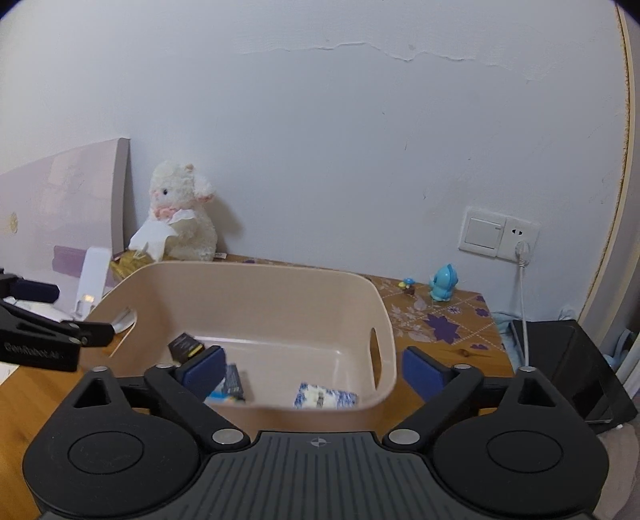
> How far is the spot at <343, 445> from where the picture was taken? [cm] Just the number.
5.6
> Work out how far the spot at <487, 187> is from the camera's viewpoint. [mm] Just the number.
477
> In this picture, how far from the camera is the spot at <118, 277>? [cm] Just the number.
44.0
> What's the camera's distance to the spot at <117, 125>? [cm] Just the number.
55.2
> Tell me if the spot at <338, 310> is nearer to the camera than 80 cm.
Yep
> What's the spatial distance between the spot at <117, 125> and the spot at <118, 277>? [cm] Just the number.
43.5
